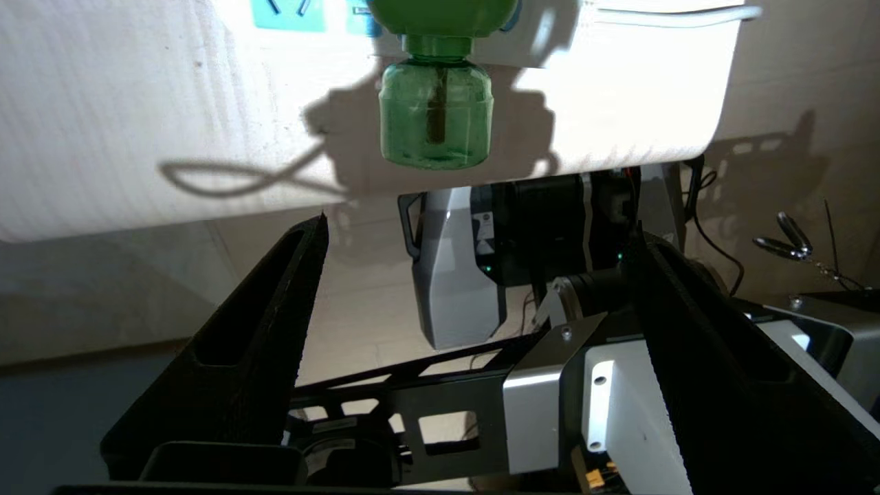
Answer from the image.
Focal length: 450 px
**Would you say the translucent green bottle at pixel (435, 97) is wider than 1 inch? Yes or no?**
Yes

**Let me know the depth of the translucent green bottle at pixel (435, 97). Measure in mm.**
Around 165 millimetres

